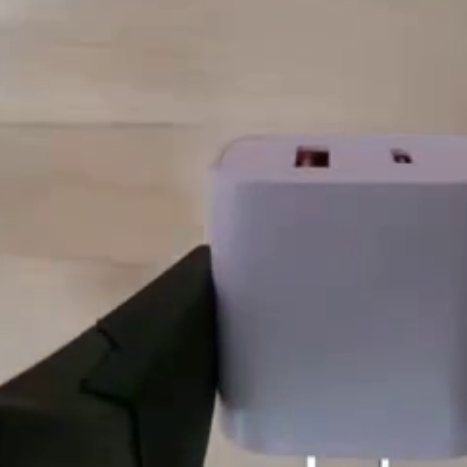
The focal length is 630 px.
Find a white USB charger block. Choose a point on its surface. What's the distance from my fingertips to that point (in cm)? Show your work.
Where the fingertips would meet: pixel (353, 273), depth ≈ 10.9 cm
White USB charger block: pixel (354, 218), depth ≈ 8.3 cm
Forward = object depth - fingertip depth = 8.3 - 10.9 = -2.6 cm
Right of the fingertips ≈ -0.2 cm
Down from the fingertips ≈ -1.2 cm
Straight-line distance = sqrt(forward^2 + right^2 + down^2) = sqrt((-2.6)^2 + (-0.2)^2 + (-1.2)^2) = 2.9 cm
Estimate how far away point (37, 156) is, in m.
0.209
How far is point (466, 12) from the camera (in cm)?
14.9
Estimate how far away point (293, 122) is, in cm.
17.1
